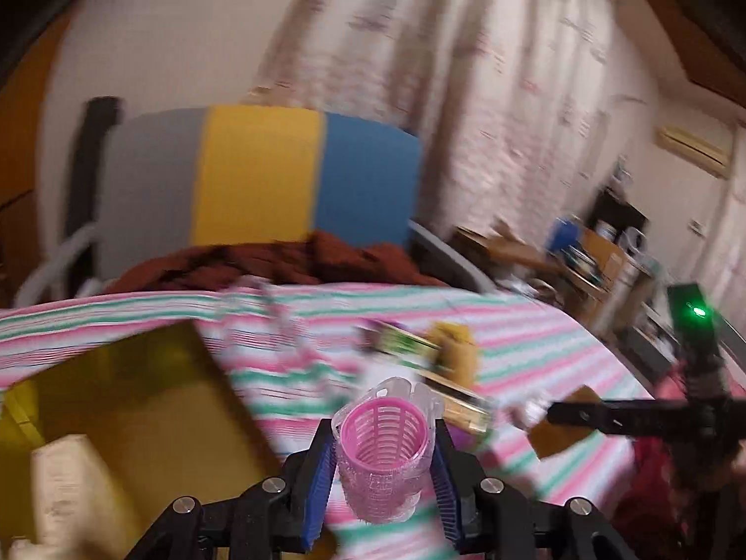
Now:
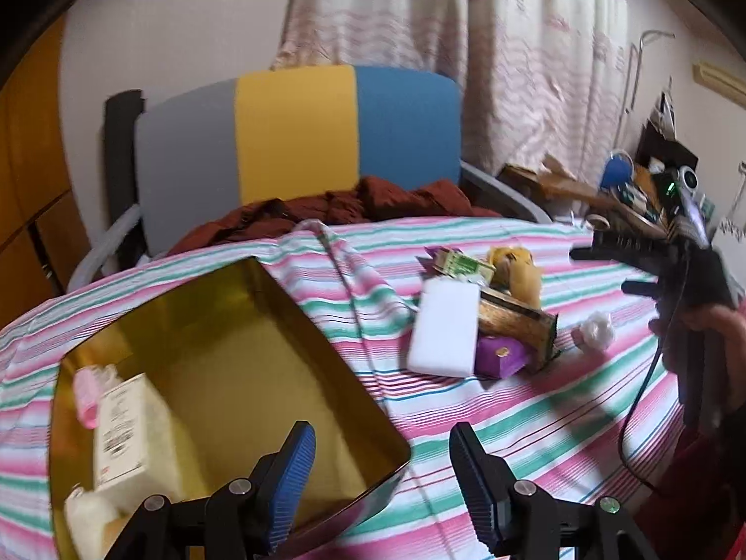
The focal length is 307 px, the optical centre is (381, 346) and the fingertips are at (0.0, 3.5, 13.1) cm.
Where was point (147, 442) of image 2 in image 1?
[90, 513]
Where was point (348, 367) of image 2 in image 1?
[279, 447]
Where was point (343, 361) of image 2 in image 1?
[274, 440]
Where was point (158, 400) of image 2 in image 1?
[99, 465]
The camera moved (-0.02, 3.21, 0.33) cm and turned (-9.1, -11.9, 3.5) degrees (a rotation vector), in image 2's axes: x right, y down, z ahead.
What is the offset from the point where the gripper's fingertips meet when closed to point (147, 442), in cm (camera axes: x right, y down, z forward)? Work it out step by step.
Match in image 1: (90, 513)
Lens distortion: too large to triangulate
Depth by eye ≈ 16.3 cm
Right of the camera ≈ -16.6 cm
Down from the camera ≈ 6.9 cm
Offset = (right, down, depth) - fingertips = (-16.6, 6.9, 16.3) - (0.0, 3.5, 13.1) = (-16.6, 3.4, 3.2) cm
Is that point where the fingertips would close? no
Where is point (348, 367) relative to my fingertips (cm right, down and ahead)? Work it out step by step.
Match in image 1: (279, 447)
Lens distortion: too large to triangulate
Depth by eye ≈ 20.5 cm
Right of the camera = (x - centre x) · depth / focal length = (348 - 381) · 20.5 / 307 = -2.2 cm
Down from the camera = (y - centre y) · depth / focal length = (367 - 346) · 20.5 / 307 = 1.4 cm
Offset = (right, down, depth) - fingertips = (-2.2, 1.4, 20.5) - (0.0, 3.5, 13.1) = (-2.2, -2.1, 7.4) cm
Is that point where the fingertips would close? no
